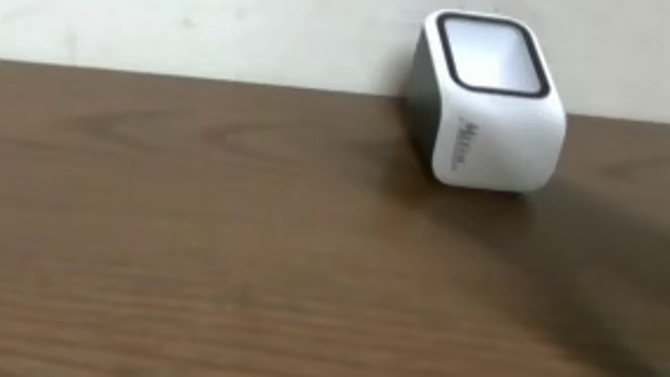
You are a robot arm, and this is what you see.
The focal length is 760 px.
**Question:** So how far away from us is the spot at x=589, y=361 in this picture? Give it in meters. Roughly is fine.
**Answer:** 0.41m

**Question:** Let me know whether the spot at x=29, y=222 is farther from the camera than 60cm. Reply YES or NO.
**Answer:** NO

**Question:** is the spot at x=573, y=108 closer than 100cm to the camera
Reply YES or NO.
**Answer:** YES

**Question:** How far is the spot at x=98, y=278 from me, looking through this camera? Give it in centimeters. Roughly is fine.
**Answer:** 37cm

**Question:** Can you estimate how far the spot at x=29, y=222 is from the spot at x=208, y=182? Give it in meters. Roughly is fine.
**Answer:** 0.12m

